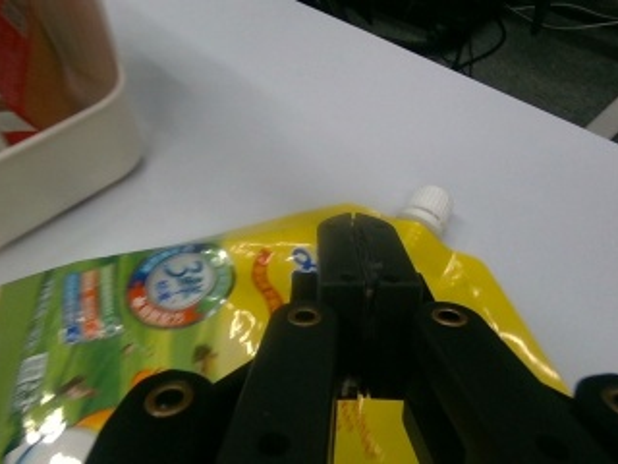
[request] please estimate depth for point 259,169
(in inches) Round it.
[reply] 9 inches
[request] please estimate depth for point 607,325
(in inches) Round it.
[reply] 7 inches
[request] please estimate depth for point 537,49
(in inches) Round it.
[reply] 56 inches
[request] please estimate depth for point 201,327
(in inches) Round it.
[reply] 6 inches
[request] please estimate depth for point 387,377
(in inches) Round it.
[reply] 3 inches
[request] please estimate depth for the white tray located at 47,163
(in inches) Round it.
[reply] 7 inches
